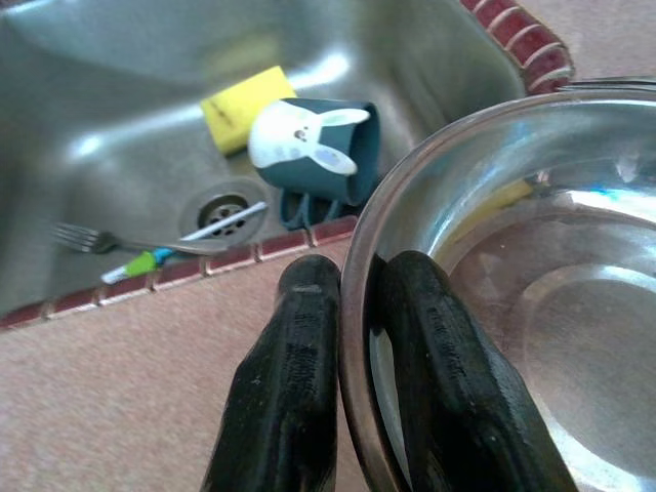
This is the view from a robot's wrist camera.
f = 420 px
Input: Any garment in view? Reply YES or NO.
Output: NO
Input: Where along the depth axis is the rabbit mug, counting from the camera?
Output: 30.9 cm
